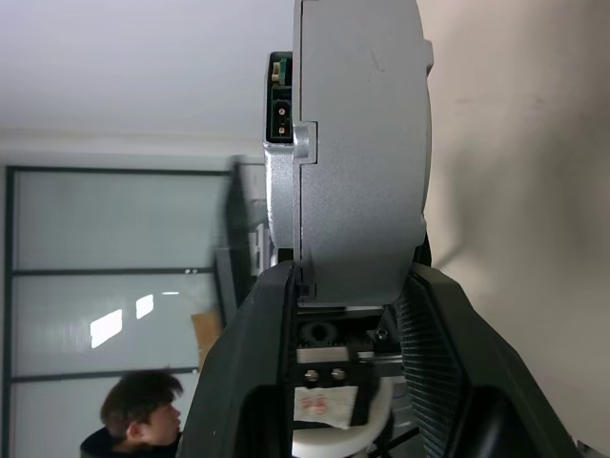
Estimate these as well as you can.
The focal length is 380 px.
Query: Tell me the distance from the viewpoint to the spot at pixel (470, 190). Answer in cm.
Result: 22.0 centimetres
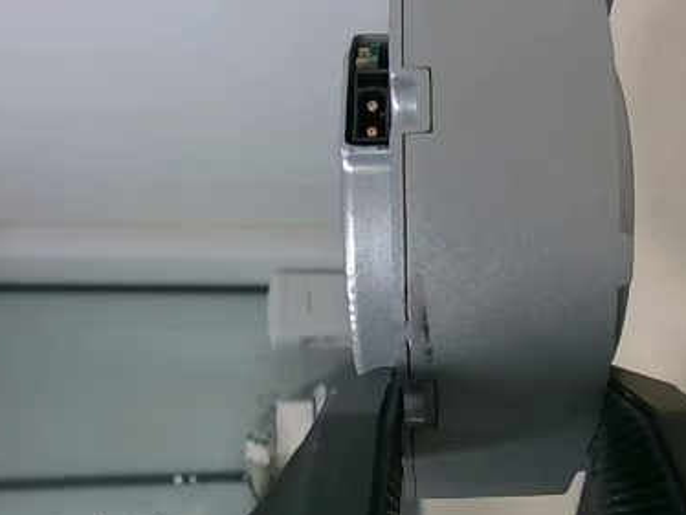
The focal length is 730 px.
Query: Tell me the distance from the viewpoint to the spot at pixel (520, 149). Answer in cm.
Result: 8.5 centimetres
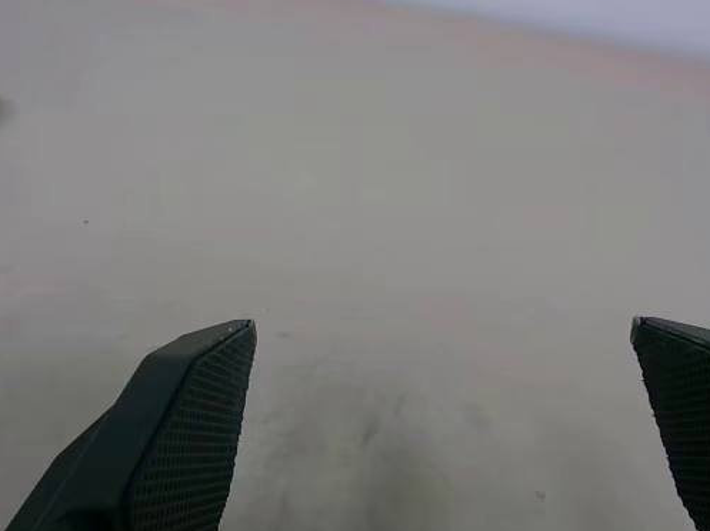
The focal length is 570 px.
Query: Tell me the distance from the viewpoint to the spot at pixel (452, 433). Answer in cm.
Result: 17.2 centimetres
